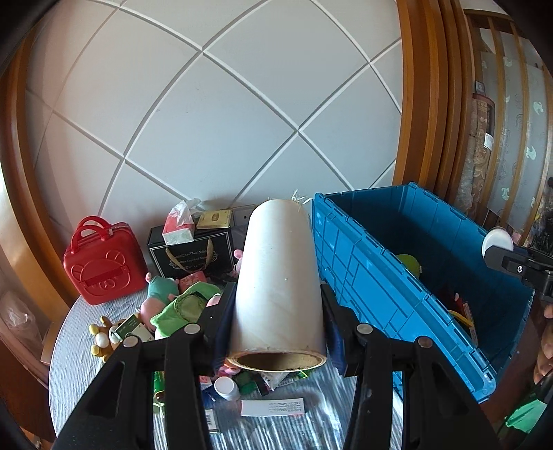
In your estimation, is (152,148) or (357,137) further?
(357,137)

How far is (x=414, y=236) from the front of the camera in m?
0.634

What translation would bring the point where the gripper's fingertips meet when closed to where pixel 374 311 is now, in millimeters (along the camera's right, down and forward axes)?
(187, 110, 222)

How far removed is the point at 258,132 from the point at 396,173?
58.8 cm

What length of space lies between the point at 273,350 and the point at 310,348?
0.049ft

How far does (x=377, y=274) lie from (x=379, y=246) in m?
0.048

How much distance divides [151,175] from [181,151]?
0.437 feet

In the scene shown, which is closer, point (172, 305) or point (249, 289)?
point (249, 289)

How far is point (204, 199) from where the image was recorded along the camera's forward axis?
704mm

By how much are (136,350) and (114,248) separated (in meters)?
0.638

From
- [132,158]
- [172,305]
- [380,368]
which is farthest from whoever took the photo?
[132,158]

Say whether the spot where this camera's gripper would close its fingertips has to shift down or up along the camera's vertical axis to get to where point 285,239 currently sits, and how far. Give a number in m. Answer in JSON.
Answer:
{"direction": "up", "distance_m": 0.032}

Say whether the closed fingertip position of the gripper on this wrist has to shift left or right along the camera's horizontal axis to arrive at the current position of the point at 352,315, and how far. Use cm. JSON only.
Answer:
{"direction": "right", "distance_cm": 3.5}

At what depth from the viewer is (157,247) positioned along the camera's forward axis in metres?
0.580

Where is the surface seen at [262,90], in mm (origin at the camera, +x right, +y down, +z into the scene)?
(-41, -448, 553)

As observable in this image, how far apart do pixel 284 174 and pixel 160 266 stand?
0.532m

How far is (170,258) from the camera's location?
0.606m

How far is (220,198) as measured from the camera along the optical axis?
28.29 inches

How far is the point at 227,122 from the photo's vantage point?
585 millimetres

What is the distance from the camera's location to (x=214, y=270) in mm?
687

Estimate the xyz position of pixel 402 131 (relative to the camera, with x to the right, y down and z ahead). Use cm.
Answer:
(50.4, -41.1, 66.7)

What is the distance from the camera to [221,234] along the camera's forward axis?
63.4 cm

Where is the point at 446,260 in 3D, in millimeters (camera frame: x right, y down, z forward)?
(539, 81, 507)

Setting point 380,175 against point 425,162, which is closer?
point 425,162

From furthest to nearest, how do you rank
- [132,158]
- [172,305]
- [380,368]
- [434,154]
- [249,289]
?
[434,154] > [132,158] > [172,305] > [249,289] > [380,368]

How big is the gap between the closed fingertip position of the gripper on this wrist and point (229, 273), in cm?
58.8

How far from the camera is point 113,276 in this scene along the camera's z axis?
1.762 feet
